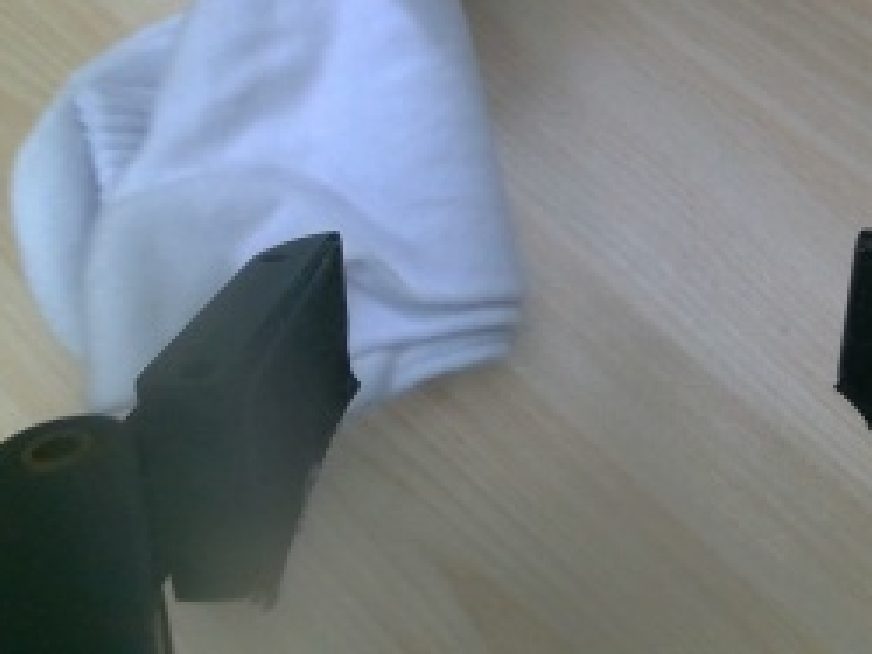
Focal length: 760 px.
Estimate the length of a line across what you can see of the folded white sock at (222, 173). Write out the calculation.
Physical size ≈ 9.8 cm
Endpoints: (11, 220), (486, 116)
Apparent size = √((486 − 11)² + (220 − 116)²) = 486 px
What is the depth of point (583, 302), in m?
0.167
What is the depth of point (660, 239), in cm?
16.9
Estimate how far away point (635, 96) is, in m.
0.175
